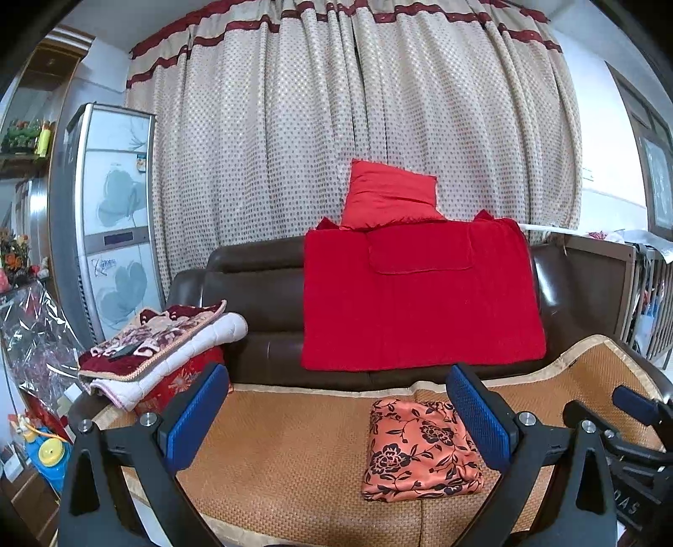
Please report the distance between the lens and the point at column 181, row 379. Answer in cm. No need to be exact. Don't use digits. Fifty-seven centimetres
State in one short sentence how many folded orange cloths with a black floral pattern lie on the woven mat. There is one folded orange cloth with a black floral pattern.
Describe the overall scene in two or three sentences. A dark leather sofa with a woven tan mat over its seat stands in front of long patterned curtains. Folded fabrics rest on the seat, and a red cloth and a cushion are on the backrest. A tall pale cabinet-like appliance with flower designs stands to the left, and black gripper arms with blue pads reach in from the bottom.
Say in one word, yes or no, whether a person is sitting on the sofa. No
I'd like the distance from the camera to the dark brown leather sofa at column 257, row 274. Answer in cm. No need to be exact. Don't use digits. One hundred one centimetres
